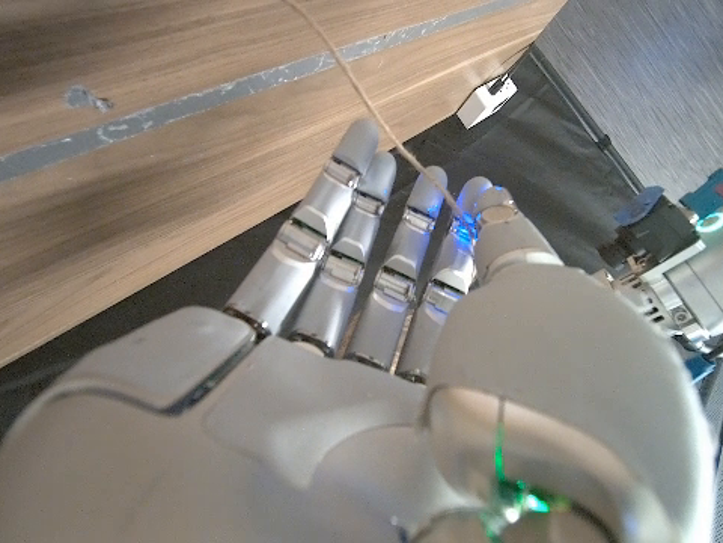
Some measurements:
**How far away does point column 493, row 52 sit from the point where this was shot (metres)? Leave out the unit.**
0.615

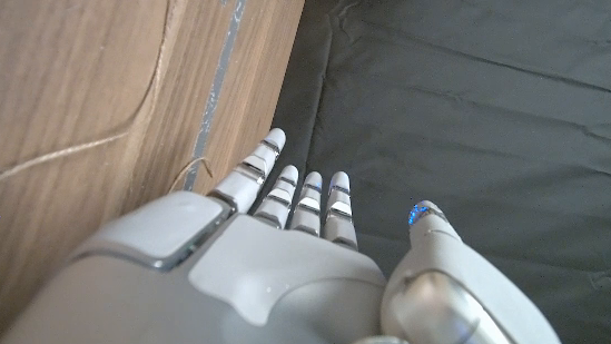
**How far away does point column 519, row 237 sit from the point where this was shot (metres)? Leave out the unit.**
0.496

